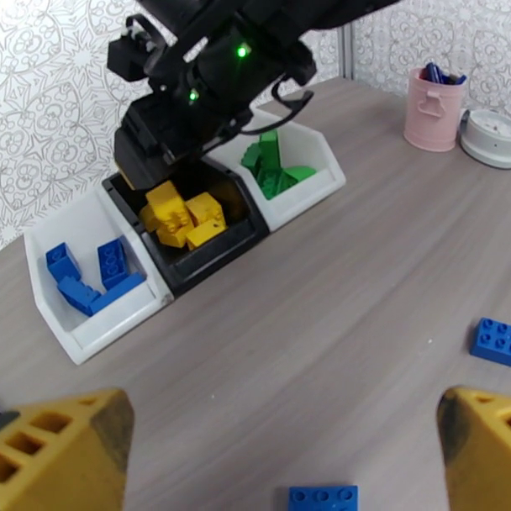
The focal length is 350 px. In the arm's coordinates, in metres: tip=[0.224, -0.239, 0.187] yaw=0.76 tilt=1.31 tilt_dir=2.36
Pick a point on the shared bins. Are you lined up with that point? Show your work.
Shared bins: at (209, 255)
Spot straight below the gripper: (299, 485)
Error right in the image: about -0.078 m
Error up in the image: about 0.211 m
Image right, in the arm's axes = (cos(yaw), sin(yaw)) = (cos(0.76), sin(0.76)) = (0.725, 0.689)
Image up, in the arm's axes = (-sin(yaw), cos(yaw)) = (-0.689, 0.725)
Move = error right * image right + error up * image up = -0.078 * (0.725, 0.689) + 0.211 * (-0.689, 0.725) = (-0.202, 0.099) m
New position = tip + move = (0.224, -0.239) + (-0.202, 0.099) = (0.022, -0.140) m
Distance to move = sqrt((-0.202)^2 + 0.099^2) = 0.225 m
Lined up (within 0.02 m)? 0.225 >= 0.02, so no
